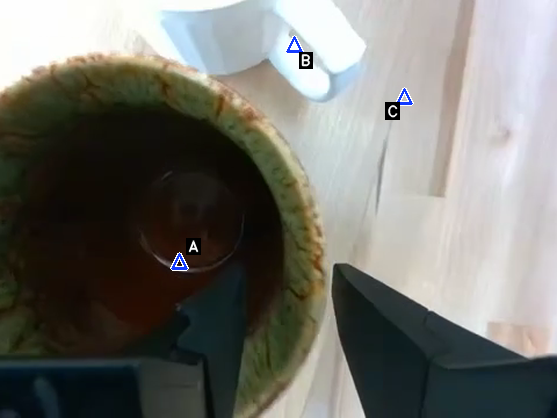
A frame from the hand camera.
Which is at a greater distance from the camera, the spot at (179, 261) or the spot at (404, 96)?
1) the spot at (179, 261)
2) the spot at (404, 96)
2
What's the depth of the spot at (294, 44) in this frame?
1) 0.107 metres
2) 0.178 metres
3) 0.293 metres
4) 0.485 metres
2
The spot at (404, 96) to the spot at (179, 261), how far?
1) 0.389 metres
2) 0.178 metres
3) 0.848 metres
2
